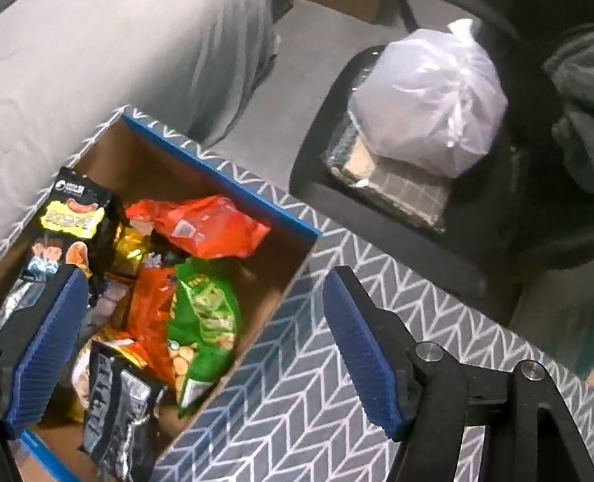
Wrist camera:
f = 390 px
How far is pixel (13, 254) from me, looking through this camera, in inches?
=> It's 11.6 inches away.
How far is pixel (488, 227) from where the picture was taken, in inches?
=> Looks like 26.8 inches.
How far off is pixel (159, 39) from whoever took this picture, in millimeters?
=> Maybe 807 millimeters.
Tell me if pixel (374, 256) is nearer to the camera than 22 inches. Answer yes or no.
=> Yes.
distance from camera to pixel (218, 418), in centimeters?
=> It's roughly 36.7 centimeters from the lens.
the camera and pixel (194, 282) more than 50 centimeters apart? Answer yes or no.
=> No.
